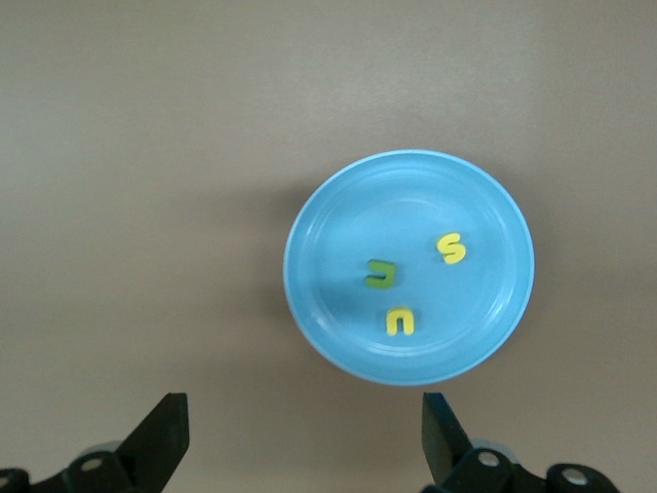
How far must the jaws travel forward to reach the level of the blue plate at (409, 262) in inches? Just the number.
7.0
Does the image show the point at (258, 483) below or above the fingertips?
below
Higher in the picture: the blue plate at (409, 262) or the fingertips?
the blue plate at (409, 262)
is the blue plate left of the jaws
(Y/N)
N
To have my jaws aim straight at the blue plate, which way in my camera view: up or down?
up
